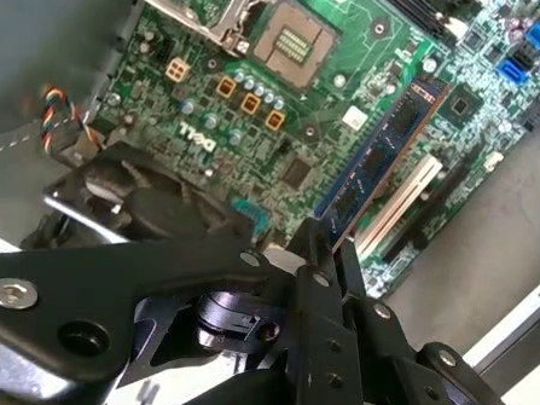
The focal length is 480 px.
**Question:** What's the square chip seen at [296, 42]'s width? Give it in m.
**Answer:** 0.041 metres

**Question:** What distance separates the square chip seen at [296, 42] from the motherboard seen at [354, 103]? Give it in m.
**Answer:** 0.052 metres

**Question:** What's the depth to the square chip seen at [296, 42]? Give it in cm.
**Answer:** 29.5 centimetres

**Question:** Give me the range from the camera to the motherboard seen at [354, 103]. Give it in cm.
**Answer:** 31.2 centimetres

